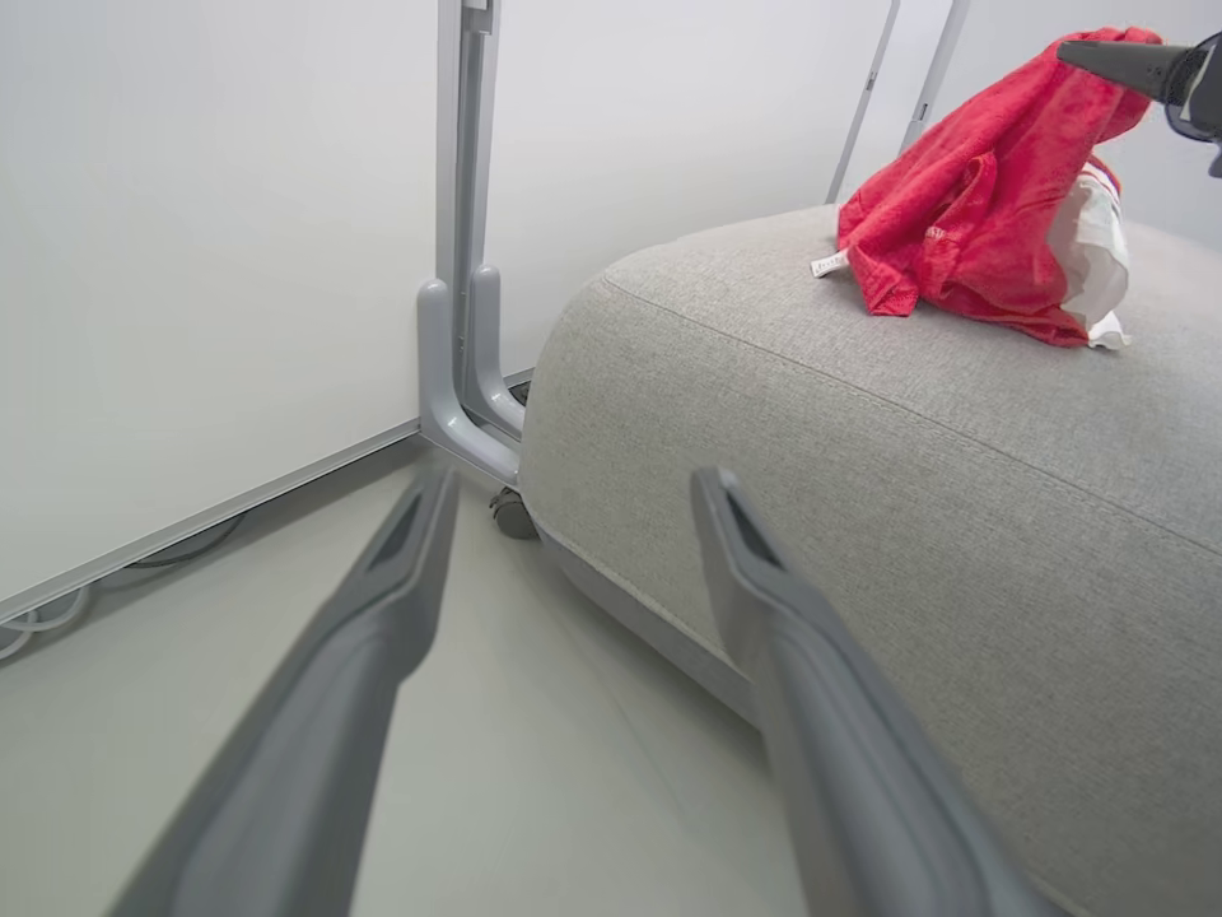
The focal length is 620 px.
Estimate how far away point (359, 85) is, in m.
0.501
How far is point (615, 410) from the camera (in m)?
0.445
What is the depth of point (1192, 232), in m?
1.010
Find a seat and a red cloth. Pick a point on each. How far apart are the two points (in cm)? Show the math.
Seat: at (1096, 530), depth ≈ 28.6 cm
Red cloth: at (943, 220), depth ≈ 37.4 cm
Offset in the image plane ≈ 17.8 cm
Depth offset = 37.4 - 28.6 = 8.8 cm
Total distance = √(offset in the image plane² + depth offset²) = √(17.8² + 8.8²) = 19.9 cm
